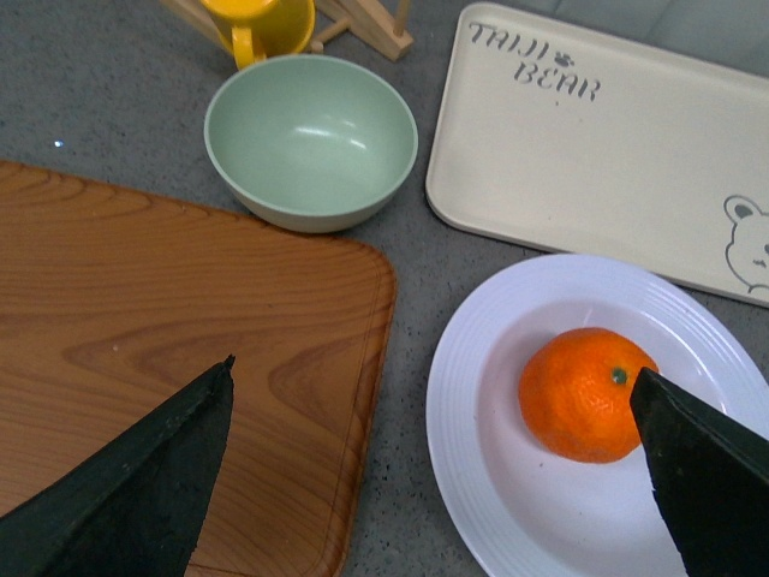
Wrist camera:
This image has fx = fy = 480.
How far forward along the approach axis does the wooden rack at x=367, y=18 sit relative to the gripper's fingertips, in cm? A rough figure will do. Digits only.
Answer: 41
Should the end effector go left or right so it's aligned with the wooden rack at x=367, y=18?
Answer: left
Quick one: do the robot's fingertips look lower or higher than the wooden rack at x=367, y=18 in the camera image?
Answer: lower
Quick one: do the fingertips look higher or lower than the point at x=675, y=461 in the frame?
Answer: higher
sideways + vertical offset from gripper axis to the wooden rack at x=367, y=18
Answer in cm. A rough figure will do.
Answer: 2 left / 7 up
